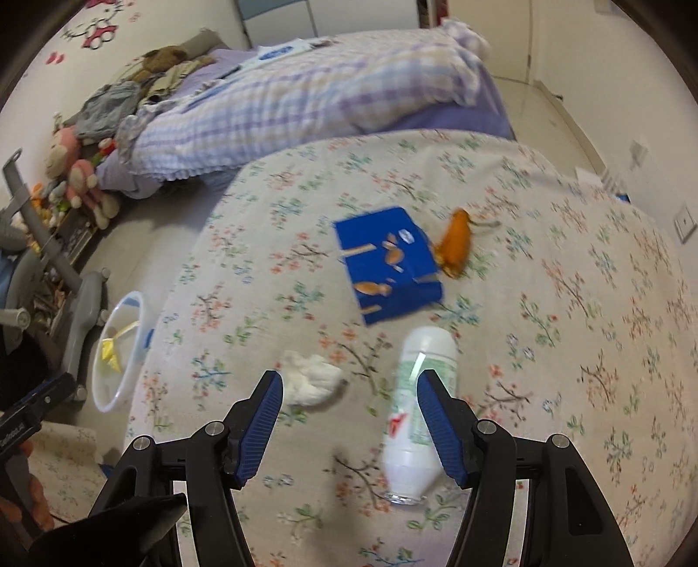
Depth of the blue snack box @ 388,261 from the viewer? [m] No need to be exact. 0.21 meters.
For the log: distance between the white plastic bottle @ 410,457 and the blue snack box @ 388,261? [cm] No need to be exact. 15 centimeters.
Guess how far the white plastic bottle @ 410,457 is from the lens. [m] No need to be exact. 0.13 meters.
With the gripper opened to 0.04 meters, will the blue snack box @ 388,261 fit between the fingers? No.
